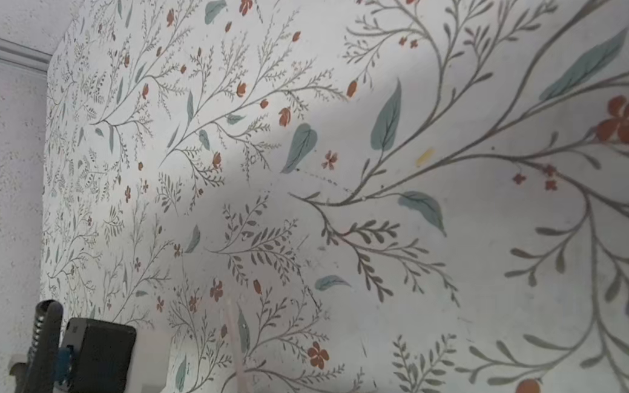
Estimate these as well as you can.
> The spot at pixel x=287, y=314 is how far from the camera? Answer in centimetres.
24.4 cm
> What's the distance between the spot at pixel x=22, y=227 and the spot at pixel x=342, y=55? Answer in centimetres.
77.5 cm
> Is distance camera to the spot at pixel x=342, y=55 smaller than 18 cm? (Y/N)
N
